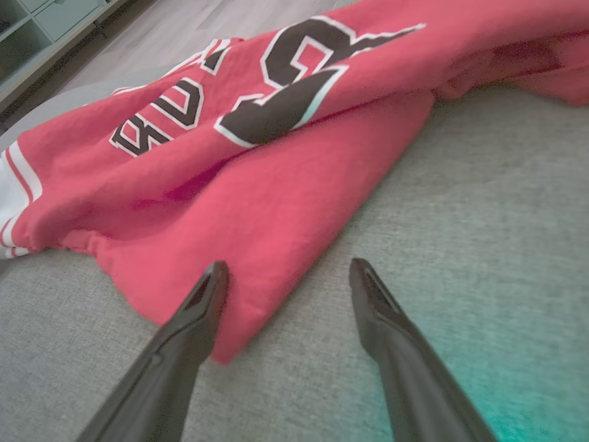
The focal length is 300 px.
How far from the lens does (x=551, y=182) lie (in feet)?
0.343

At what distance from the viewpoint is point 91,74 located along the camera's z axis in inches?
65.03

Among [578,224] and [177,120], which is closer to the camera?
[578,224]

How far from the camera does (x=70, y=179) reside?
188mm

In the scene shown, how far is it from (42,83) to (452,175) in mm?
2574

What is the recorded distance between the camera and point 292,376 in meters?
0.093

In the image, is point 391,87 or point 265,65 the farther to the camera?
point 265,65

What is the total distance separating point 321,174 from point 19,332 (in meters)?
0.173

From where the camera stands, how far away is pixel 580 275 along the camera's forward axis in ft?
0.283

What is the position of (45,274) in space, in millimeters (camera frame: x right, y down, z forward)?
(-141, 30, 162)

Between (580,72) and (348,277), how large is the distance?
118 millimetres

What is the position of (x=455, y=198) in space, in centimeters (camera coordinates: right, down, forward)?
(5.8, -0.8, 11.1)

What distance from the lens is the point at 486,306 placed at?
89 millimetres

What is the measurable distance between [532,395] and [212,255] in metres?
0.102

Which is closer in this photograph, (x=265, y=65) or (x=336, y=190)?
(x=336, y=190)

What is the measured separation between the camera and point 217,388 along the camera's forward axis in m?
0.098

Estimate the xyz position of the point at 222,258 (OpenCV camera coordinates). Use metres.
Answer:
(-0.026, 0.013, 0.107)

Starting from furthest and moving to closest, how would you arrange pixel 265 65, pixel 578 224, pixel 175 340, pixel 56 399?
pixel 265 65, pixel 56 399, pixel 578 224, pixel 175 340

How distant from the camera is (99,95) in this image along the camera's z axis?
0.329m

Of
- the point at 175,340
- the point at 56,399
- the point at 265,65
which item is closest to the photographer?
the point at 175,340

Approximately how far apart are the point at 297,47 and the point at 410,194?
9.9 centimetres

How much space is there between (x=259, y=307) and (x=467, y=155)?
0.319ft

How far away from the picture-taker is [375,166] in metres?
0.115
